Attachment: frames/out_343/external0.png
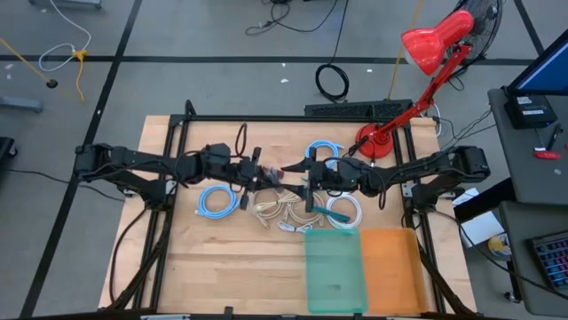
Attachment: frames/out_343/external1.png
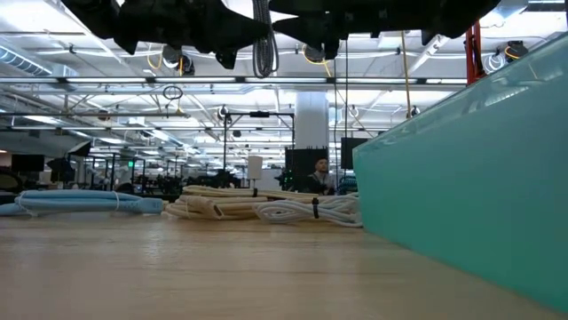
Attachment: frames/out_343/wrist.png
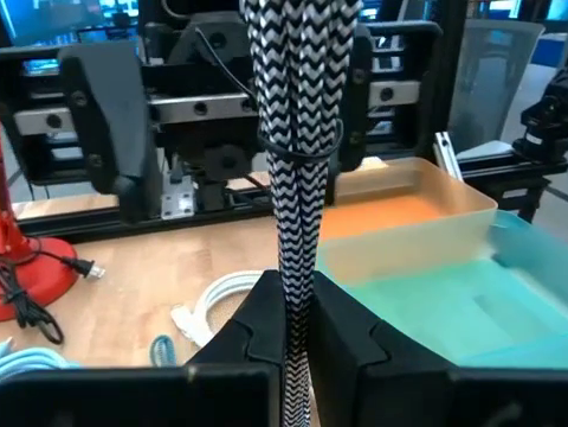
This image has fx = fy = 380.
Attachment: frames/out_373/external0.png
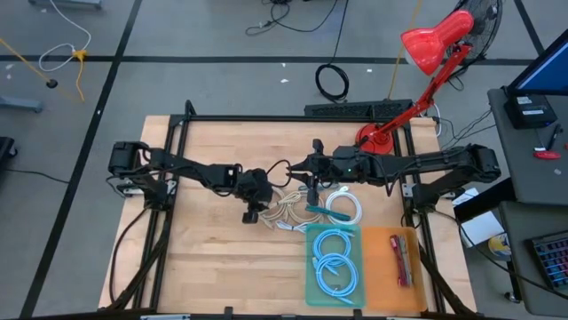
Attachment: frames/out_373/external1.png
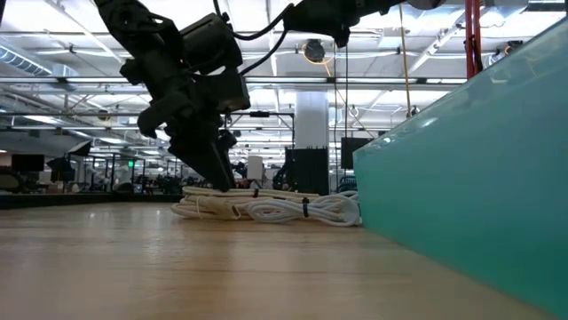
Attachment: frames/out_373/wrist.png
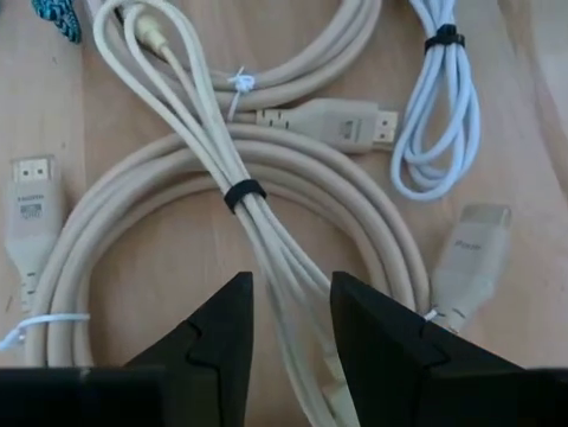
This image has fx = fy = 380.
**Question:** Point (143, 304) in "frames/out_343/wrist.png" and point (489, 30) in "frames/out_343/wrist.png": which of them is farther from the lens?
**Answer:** point (489, 30) in "frames/out_343/wrist.png"

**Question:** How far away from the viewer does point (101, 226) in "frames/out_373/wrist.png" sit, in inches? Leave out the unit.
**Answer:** 4.7

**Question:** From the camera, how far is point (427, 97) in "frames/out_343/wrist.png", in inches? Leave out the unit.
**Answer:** 7.0

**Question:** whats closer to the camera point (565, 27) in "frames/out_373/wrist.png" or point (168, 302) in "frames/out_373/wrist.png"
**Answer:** point (168, 302) in "frames/out_373/wrist.png"

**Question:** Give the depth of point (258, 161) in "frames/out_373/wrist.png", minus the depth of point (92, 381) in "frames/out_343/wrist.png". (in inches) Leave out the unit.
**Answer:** 3.9

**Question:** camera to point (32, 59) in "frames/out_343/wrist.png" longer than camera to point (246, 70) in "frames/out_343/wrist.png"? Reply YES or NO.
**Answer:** NO

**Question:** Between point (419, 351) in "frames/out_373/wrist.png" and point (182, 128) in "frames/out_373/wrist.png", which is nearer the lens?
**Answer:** point (419, 351) in "frames/out_373/wrist.png"

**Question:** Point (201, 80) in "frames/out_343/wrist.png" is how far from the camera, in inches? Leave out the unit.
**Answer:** 6.3

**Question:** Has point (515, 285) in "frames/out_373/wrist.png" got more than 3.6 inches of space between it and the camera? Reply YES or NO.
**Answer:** YES

